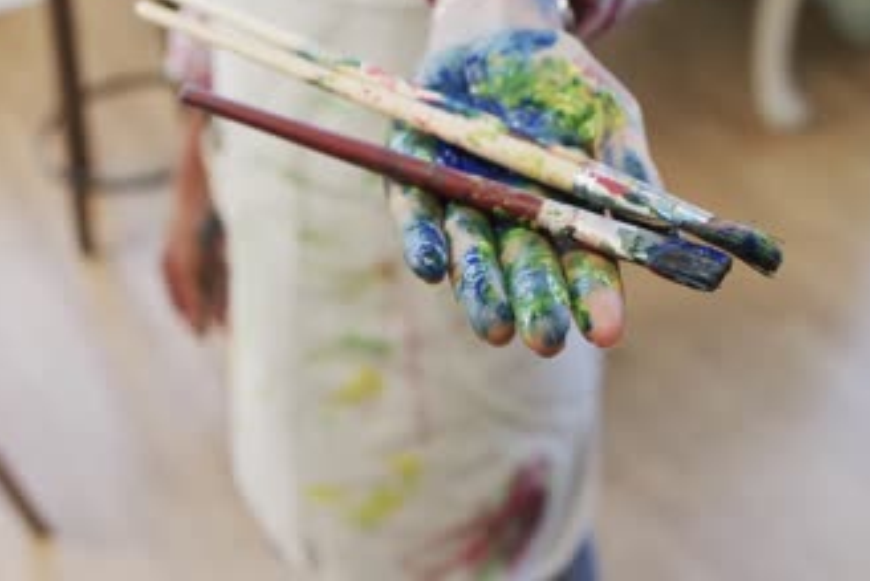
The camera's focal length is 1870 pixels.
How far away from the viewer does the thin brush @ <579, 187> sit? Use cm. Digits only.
68.9
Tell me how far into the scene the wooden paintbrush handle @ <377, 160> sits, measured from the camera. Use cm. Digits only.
71.6
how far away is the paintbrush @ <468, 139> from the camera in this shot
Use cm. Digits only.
72.0
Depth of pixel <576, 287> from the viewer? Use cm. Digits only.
65.5
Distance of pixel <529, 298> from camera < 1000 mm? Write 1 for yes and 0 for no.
1
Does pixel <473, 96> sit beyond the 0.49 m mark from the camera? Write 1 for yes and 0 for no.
1
